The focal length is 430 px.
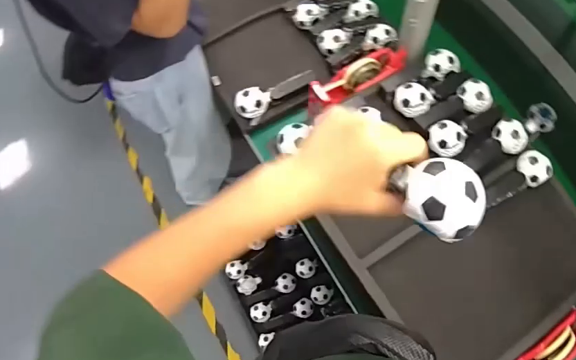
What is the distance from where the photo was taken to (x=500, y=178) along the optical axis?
0.689 m

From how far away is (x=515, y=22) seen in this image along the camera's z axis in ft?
3.471

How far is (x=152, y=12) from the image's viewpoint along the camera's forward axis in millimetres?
545

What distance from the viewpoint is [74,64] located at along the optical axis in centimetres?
80.1

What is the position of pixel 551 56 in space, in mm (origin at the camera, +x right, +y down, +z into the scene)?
(725, -376, 1006)

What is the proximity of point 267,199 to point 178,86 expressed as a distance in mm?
602

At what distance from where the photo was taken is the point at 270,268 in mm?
1423

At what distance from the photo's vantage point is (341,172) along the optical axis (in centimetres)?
33.0

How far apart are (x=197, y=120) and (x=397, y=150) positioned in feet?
2.345

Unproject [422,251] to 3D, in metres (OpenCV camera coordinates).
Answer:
(0.210, 0.108, 0.638)

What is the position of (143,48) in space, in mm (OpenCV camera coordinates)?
(-240, -226, 672)

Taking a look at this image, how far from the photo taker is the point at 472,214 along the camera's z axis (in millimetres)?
296

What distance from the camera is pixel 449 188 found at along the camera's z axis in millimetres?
292

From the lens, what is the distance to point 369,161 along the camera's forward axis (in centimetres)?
32.6
